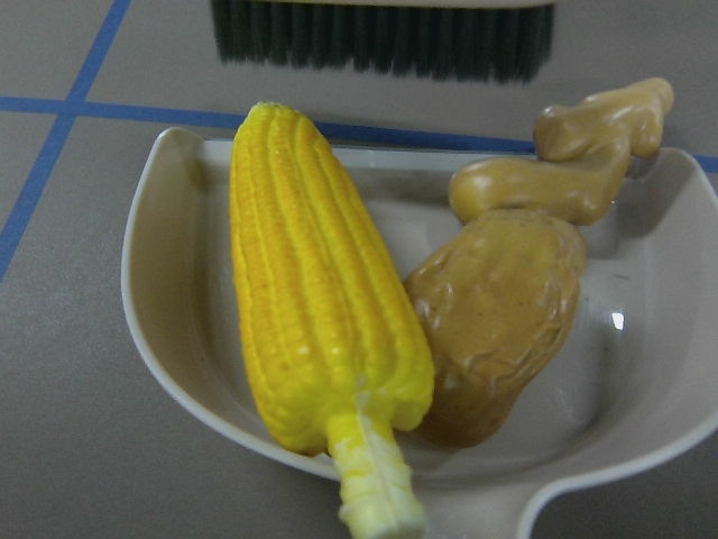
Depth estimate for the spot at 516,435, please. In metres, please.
0.200 m
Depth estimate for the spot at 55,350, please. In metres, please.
0.215 m
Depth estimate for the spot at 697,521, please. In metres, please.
0.188 m
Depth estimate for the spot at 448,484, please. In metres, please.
0.177 m
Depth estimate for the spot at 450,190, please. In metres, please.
0.223 m
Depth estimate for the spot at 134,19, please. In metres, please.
0.310 m
